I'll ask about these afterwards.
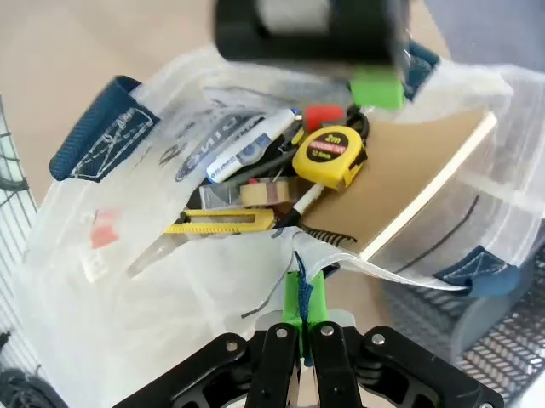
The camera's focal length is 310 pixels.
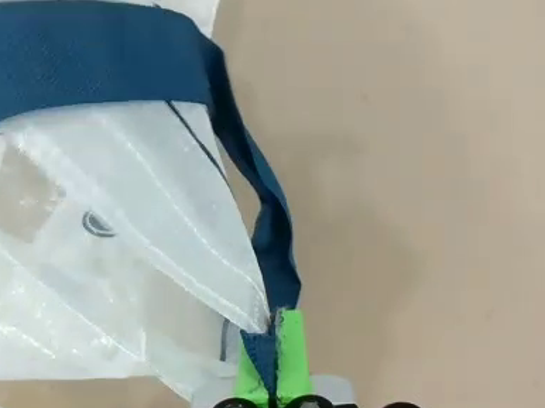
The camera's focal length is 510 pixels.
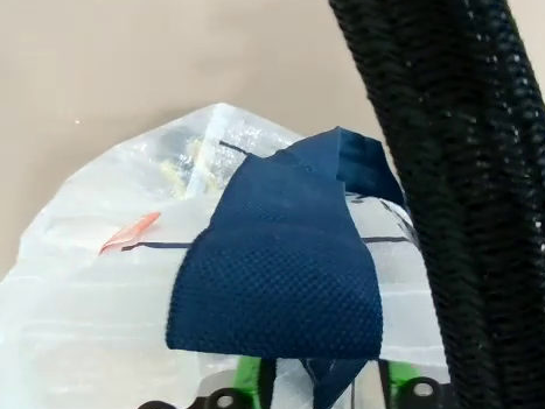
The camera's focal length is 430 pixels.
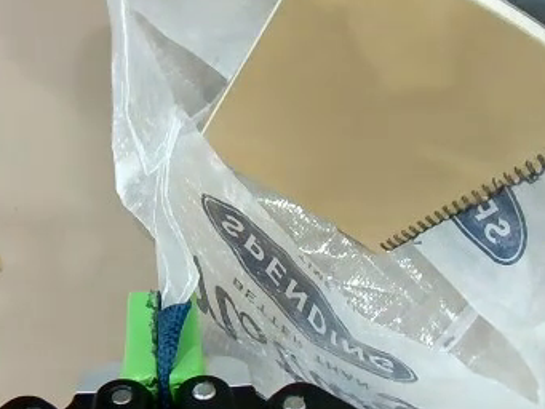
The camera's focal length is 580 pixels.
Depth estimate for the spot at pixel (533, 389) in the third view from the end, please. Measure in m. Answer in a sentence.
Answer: From where the picture was taken, the spot at pixel (533, 389) in the third view from the end is about 0.36 meters away.
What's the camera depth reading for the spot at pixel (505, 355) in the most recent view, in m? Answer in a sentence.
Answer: From the lens, the spot at pixel (505, 355) in the most recent view is about 0.33 meters away.
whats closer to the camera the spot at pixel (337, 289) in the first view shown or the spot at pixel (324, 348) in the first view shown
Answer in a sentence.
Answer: Looking at the spot at pixel (337, 289) in the first view shown and the spot at pixel (324, 348) in the first view shown, what sits nearer the lens is the spot at pixel (324, 348) in the first view shown.
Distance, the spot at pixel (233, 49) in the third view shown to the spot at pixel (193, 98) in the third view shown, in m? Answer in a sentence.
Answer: A string stretched from the spot at pixel (233, 49) in the third view shown to the spot at pixel (193, 98) in the third view shown would measure 0.05 meters.
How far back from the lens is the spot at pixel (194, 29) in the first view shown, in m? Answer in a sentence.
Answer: Seen from the camera, the spot at pixel (194, 29) in the first view shown lies at a depth of 0.33 meters.
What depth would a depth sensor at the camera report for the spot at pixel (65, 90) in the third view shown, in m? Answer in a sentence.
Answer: The depth at the spot at pixel (65, 90) in the third view shown is 0.32 meters.
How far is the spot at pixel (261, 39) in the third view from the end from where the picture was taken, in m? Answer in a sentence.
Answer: The z-distance from the camera to the spot at pixel (261, 39) in the third view from the end is 0.40 meters.
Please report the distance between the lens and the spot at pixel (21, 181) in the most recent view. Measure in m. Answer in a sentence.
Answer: The spot at pixel (21, 181) in the most recent view appears at a camera distance of 0.34 meters.
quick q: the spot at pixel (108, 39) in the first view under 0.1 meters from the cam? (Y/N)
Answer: N
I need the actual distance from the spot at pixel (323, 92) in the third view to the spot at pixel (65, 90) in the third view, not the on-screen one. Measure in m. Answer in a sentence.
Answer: The real-world distance between the spot at pixel (323, 92) in the third view and the spot at pixel (65, 90) in the third view is approximately 0.21 meters.
